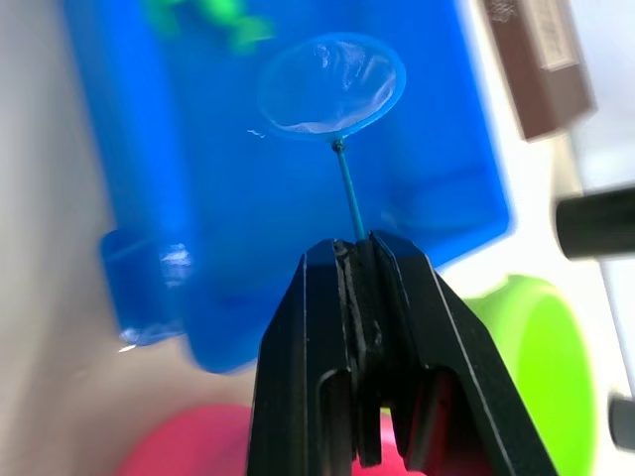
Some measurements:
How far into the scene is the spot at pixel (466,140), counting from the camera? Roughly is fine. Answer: The depth is 22 centimeters.
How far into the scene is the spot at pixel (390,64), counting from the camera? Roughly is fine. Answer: The depth is 18 centimeters.
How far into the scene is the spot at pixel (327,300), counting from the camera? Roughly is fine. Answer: The depth is 6 centimeters.
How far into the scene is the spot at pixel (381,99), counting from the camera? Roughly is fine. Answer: The depth is 18 centimeters.
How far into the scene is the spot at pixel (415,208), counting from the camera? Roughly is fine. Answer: The depth is 24 centimeters.
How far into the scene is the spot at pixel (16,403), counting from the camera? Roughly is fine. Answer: The depth is 14 centimeters.
